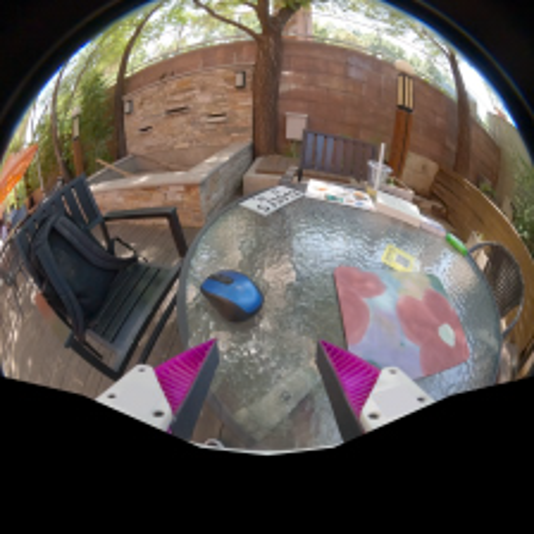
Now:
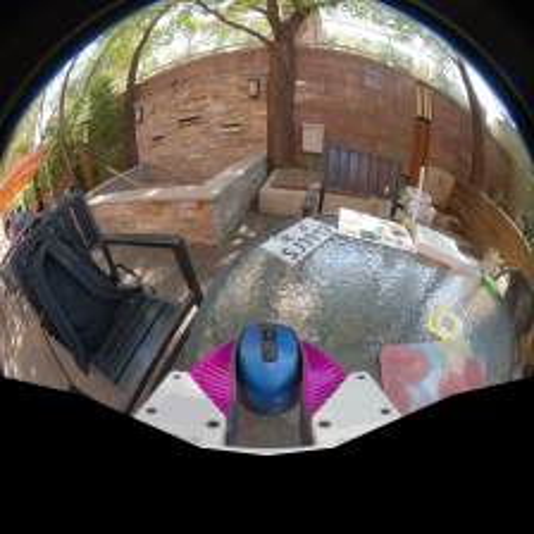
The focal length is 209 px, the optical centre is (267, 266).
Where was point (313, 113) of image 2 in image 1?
[297, 102]
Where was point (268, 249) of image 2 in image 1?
[244, 206]
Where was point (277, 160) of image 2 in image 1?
[261, 148]
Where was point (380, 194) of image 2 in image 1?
[357, 175]
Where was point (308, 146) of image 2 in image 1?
[292, 134]
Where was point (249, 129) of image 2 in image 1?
[234, 119]
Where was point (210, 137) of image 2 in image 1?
[197, 126]
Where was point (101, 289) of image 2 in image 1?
[100, 259]
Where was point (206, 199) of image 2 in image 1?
[193, 182]
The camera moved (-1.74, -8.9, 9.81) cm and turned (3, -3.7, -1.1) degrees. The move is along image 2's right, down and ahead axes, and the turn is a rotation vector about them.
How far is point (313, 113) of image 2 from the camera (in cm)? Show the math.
Same point in image 1: (297, 102)
Lens distortion: too large to triangulate
Depth ≈ 244.1 cm
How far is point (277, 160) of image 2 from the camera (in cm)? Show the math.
Same point in image 1: (261, 148)
Lens distortion: too large to triangulate
Depth ≈ 274.9 cm
